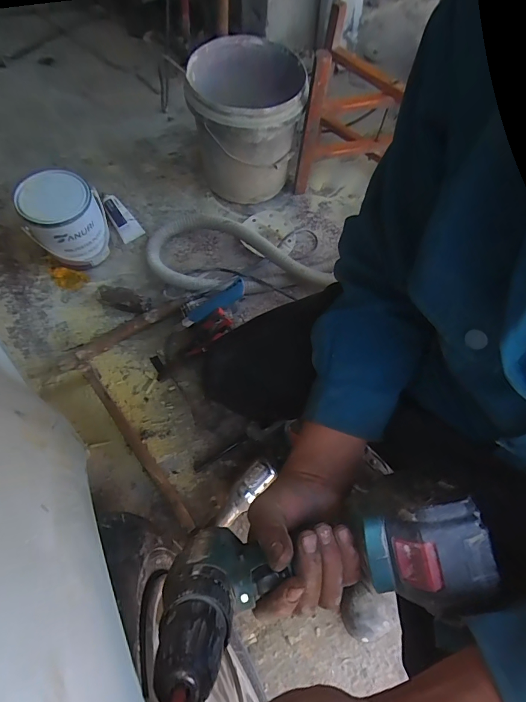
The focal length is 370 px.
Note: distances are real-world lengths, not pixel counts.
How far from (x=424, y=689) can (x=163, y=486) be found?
0.547 metres

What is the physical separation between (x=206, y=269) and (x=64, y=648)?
0.819 metres

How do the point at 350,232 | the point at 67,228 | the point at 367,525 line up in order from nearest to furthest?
the point at 367,525, the point at 350,232, the point at 67,228

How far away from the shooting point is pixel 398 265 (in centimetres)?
33.9

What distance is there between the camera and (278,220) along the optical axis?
949mm

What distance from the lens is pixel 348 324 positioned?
0.384m

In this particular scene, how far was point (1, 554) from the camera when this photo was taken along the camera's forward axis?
13.5 centimetres

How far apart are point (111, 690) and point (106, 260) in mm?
882

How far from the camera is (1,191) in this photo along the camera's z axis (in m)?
0.957

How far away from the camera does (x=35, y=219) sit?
73.7cm

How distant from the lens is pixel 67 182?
2.538ft

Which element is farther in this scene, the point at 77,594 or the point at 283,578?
the point at 283,578

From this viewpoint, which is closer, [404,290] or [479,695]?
[479,695]

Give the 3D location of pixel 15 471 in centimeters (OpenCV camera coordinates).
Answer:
(-12.4, 6.0, 18.5)

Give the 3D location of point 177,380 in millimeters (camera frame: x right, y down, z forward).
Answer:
(-181, 62, 782)

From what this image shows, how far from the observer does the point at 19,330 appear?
0.816 meters

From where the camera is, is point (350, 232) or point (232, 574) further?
point (350, 232)

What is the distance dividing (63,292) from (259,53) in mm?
688

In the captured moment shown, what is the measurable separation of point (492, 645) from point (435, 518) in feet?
0.238

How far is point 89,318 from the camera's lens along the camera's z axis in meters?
0.834

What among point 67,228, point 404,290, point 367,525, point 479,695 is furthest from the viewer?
point 67,228

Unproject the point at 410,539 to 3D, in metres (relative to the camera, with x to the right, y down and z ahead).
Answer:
(0.106, 0.134, 0.265)

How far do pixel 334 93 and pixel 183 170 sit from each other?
1.889ft
